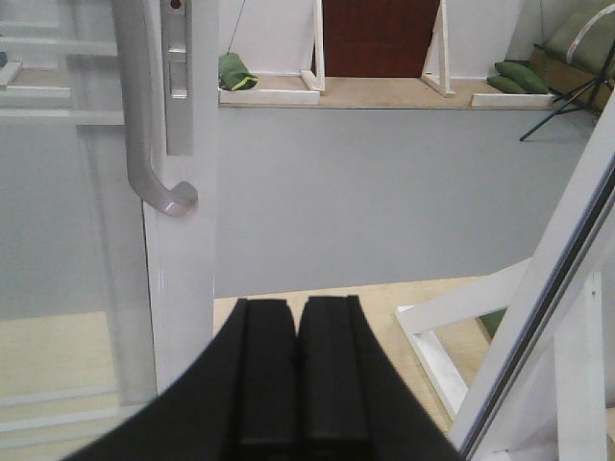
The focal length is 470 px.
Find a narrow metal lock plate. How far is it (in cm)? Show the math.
Location: (183, 117)
Opposite edges: (163, 77), (189, 77)
Span in pixels = 189 - 163 = 26 px
Physical span ≈ 2.3 cm
Depth = focal length * physical span / span in pixels = 470 * 2.3 / 26 = 41.6 cm
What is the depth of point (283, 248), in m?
1.677
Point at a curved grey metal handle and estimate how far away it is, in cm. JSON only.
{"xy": [174, 202], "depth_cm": 46.4}
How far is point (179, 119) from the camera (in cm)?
45.9
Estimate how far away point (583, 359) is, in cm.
78.4
